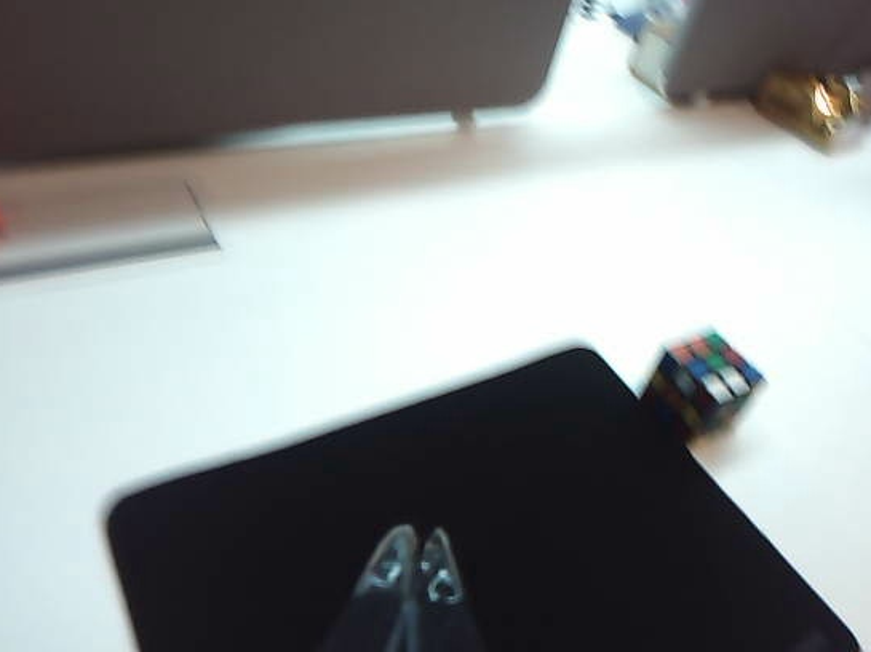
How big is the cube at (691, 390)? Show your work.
Physical size ≈ 7.7 cm
Endpoints: (664, 424), (729, 345)
Size in pixels = √((729 − 664)² + (424 − 345)²) = 102 px
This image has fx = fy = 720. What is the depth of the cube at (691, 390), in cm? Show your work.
Depth = focal length × physical size ÷ size in pixels = 720 × 7.7 ÷ 102 = 54.4 cm
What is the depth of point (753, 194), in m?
0.885
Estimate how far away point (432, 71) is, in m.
0.754
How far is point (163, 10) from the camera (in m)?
0.579
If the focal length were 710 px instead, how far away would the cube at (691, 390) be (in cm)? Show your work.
Depth = focal length × physical size ÷ size in pixels = 710 × 7.7 ÷ 102 = 53.6 cm
